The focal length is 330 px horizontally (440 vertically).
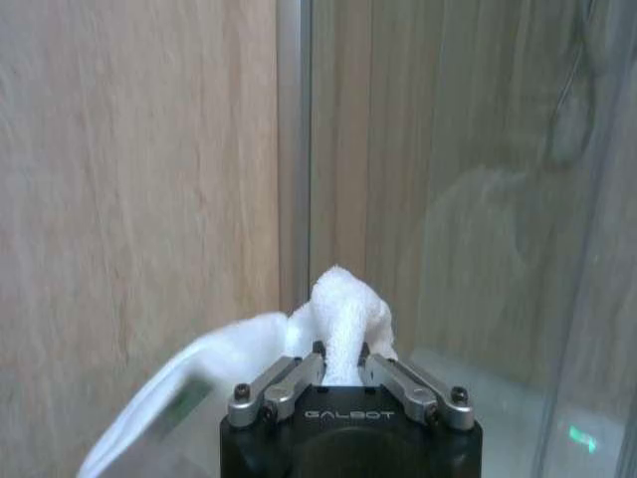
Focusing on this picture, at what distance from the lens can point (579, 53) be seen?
1.016 feet

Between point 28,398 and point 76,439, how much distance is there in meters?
0.056

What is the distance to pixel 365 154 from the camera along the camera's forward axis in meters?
0.457

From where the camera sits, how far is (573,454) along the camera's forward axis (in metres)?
0.364

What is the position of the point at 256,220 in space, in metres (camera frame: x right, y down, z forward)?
(-0.091, -0.024, 0.453)

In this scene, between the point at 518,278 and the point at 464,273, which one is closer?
the point at 518,278

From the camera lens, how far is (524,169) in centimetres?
35.5

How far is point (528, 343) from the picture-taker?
37.5 centimetres

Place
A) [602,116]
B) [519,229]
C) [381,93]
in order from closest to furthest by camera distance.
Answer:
[602,116] < [519,229] < [381,93]

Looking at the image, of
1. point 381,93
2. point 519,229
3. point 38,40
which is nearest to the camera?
point 38,40

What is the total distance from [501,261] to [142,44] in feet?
1.395

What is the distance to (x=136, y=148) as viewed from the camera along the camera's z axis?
0.312 meters

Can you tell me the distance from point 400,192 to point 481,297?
14.8 centimetres

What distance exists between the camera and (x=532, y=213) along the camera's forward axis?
0.356 metres

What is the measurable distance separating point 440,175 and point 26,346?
1.485 ft

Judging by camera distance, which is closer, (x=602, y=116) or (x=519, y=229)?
(x=602, y=116)

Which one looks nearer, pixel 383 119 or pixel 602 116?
pixel 602 116

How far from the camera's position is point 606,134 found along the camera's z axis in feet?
1.002

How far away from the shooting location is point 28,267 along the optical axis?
0.853 ft

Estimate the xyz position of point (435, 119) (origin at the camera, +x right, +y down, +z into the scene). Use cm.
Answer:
(14.7, -12.0, 41.7)

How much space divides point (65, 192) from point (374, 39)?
36.1cm

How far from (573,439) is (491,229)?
0.196m

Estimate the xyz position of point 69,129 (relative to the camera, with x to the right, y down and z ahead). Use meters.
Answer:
(-0.209, -0.070, 0.268)
